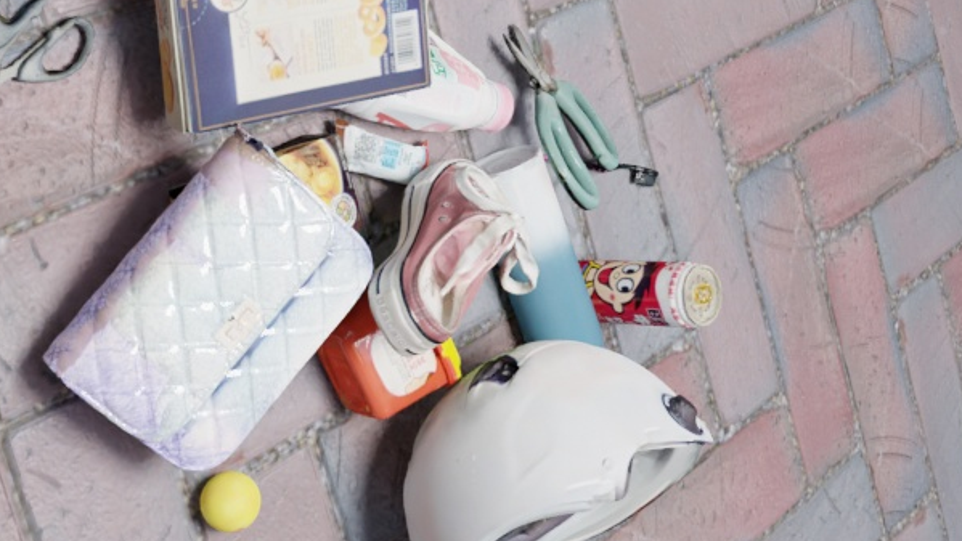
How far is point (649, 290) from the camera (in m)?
1.198
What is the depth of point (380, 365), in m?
1.030
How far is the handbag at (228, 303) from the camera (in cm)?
94.1
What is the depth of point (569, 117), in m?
1.234
